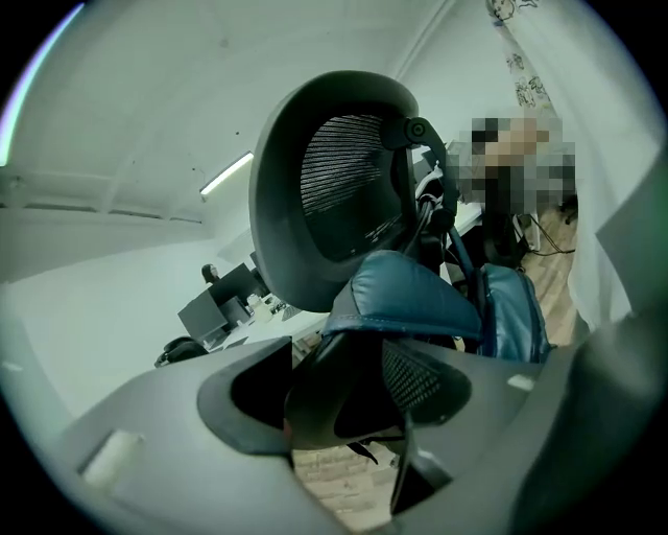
What is the distance between the camera and the spot at (247, 284)?
(A) 2.49 m
(B) 1.34 m
(C) 8.61 m
(D) 4.63 m
B
Which sits closer to the camera, the spot at (249, 288) or the spot at (222, 141), in this frame?
(A) the spot at (222, 141)
(B) the spot at (249, 288)
B
From the camera's viewpoint, is the spot at (254, 145) closer in than the spot at (221, 152)?
(A) No
(B) Yes
A
What is the depth value of the spot at (215, 154)?
(A) 1.22 m
(B) 2.01 m
(C) 3.30 m
B
How far does the camera sit from the spot at (230, 171)?
(A) 1.19 m
(B) 2.08 m
B
Can you measure the spot at (215, 154) to the spot at (247, 284)?
(A) 3.76 m
(B) 2.56 m
(C) 1.74 m
B
